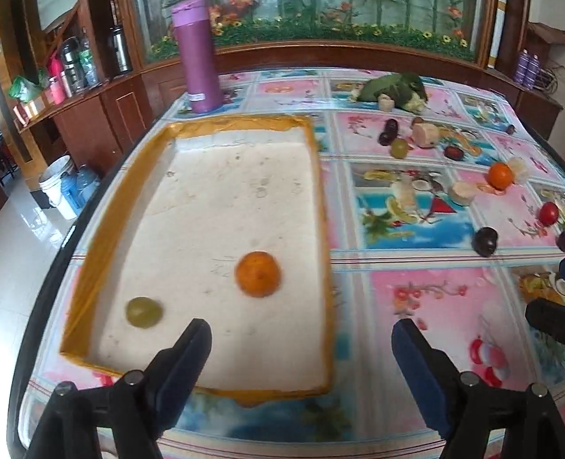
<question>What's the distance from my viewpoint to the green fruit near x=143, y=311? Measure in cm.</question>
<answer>17.5 cm, roughly.</answer>
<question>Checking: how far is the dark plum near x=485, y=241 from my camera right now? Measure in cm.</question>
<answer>I'd say 19.5 cm.</answer>
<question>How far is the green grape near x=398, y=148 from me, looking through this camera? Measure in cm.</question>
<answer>Roughly 29.6 cm.</answer>
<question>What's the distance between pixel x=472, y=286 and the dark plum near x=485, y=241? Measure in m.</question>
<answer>It comes to 0.045 m.</answer>
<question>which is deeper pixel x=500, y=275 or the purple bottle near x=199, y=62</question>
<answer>The purple bottle near x=199, y=62 is deeper.</answer>
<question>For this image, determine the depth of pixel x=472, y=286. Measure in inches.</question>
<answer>Somewhere near 7.2 in.</answer>
